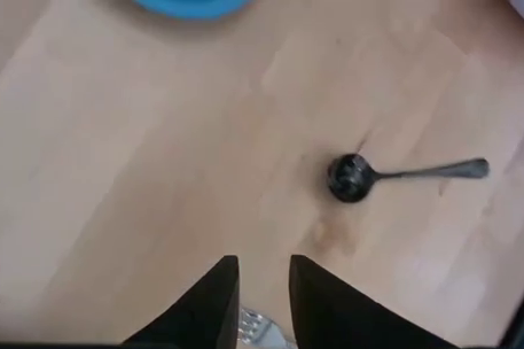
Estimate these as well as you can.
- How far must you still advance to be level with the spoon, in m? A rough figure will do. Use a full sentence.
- Only counting the approach direction, the spoon is forward of the fingertip plane by 0.17 meters.
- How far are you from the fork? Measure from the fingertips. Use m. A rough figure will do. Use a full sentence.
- Right now, the fork is 0.19 meters from the gripper tips.
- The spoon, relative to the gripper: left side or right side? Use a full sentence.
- Horizontally, the spoon is offset from the gripper to the right.
